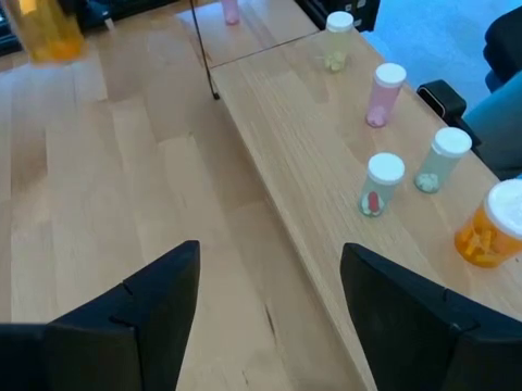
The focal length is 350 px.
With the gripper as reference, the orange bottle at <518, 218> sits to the right.
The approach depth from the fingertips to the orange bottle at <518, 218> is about 0.114 metres.
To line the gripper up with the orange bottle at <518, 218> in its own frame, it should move 0.171 metres to the right and 0.034 metres down.
